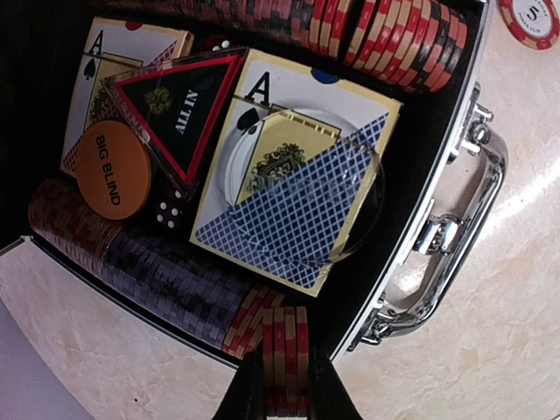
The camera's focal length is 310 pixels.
how far is it the spot at pixel x=255, y=100 to the spot at pixel x=543, y=221
A. 11in
B. 2in
C. 3in
D. 6in
D
i need the depth for the spot at pixel x=36, y=367
A. 10in
B. 4in
C. 6in
D. 2in
A
Which of the spot at pixel x=374, y=326 and the spot at pixel x=406, y=165 is at the front, depth-wise?
A. the spot at pixel x=406, y=165
B. the spot at pixel x=374, y=326
A
How far away from the viewer does the spot at pixel x=543, y=221 sit?
A. 5in
B. 2in
A
What's the distance to the spot at pixel x=255, y=100 from the camera position?
A. 5in
B. 2in
A
